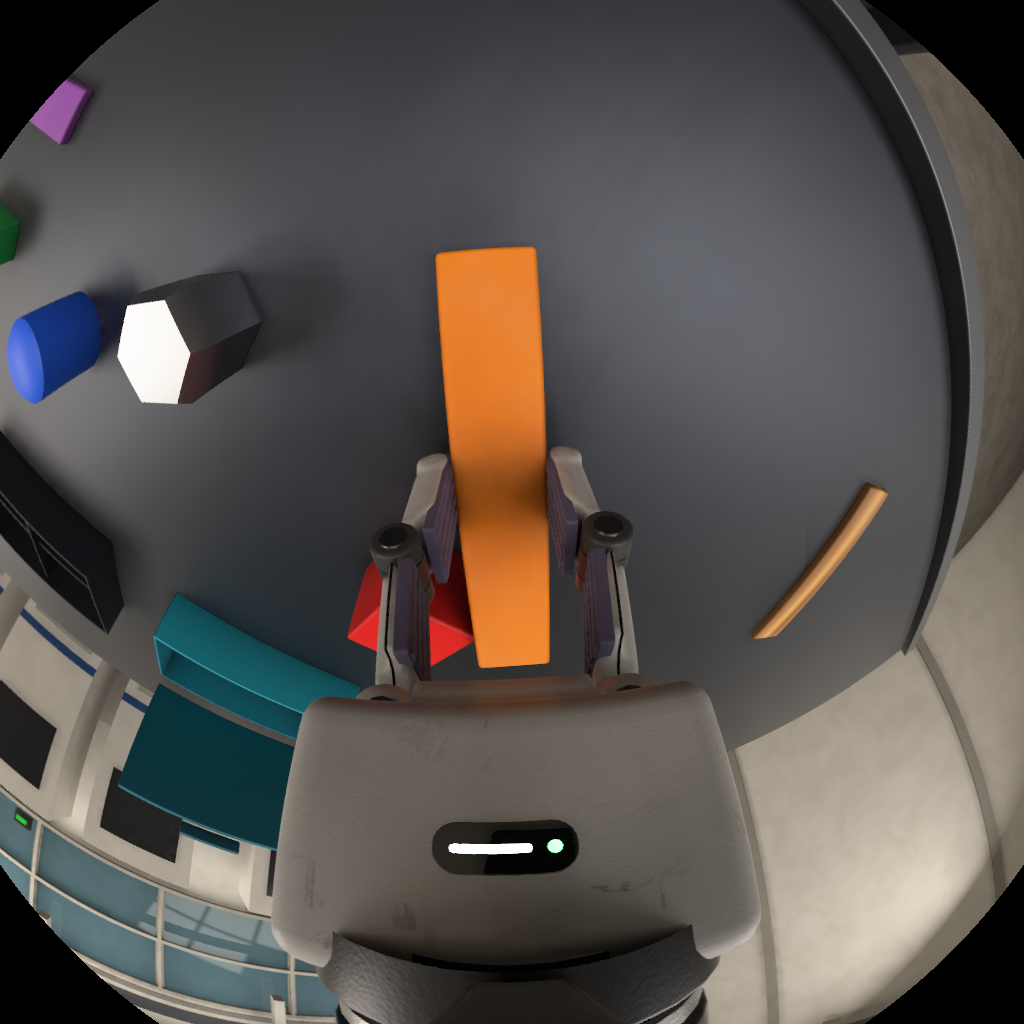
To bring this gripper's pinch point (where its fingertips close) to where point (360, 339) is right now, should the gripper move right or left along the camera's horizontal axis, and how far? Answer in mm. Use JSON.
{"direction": "left", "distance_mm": 56}

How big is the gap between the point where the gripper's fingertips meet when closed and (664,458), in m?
0.089

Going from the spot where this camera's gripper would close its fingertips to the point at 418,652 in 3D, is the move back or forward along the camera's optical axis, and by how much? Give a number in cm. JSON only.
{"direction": "back", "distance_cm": 5.3}

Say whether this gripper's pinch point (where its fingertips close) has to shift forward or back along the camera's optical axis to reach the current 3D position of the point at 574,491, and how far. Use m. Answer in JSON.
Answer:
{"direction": "back", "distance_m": 0.020}

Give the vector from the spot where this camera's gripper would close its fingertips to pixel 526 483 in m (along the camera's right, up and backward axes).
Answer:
(0.009, 0.006, -0.002)

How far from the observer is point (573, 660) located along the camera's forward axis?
294mm

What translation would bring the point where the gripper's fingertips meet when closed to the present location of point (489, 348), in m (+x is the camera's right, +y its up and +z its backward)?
(-0.004, 0.051, 0.017)

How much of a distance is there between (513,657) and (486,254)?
0.170 metres

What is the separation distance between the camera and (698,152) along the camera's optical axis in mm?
82

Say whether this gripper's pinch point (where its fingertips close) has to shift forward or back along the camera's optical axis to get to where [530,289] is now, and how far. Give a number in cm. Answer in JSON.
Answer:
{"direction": "back", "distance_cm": 2.4}

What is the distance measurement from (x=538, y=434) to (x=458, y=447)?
29 millimetres

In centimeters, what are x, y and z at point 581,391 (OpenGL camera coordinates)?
(2.9, 5.0, -15.0)

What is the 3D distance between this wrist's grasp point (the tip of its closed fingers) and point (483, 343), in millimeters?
56

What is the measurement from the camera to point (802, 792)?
207.4 cm

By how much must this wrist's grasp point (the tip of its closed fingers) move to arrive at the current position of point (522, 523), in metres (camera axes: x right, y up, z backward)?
(0.008, -0.009, -0.008)

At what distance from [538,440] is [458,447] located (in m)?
0.029

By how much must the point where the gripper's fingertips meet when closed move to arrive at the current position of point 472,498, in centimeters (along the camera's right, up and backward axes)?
(-1.1, 0.0, -0.3)

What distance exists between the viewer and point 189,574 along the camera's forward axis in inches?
8.57

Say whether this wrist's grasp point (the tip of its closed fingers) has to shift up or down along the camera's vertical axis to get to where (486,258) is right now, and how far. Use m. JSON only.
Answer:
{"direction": "up", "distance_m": 0.081}

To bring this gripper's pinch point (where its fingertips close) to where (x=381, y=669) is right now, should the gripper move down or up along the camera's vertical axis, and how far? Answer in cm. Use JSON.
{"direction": "down", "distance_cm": 4.2}
